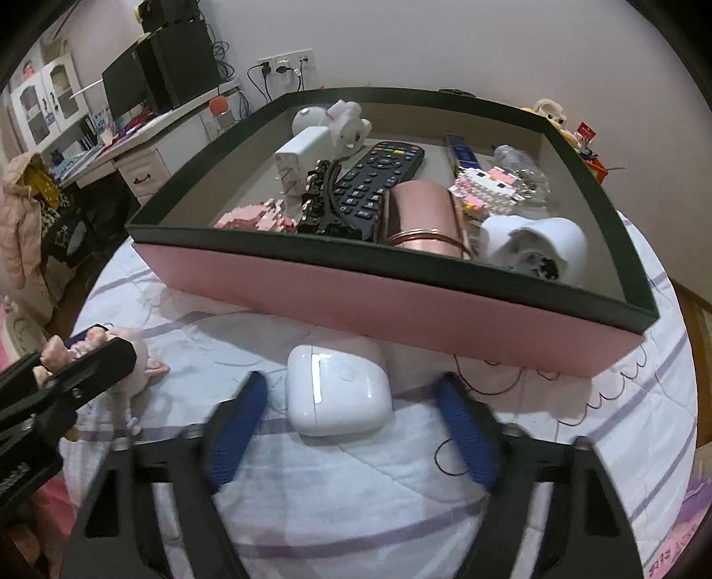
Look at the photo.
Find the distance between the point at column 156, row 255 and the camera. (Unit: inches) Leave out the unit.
5.2
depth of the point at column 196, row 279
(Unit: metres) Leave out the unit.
0.139
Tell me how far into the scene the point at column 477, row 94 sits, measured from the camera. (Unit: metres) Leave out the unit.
0.694
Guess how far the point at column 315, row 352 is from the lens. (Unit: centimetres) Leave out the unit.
11.2
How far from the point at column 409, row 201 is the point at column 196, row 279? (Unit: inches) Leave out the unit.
4.8
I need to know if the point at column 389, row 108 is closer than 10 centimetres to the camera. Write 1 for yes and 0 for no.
0
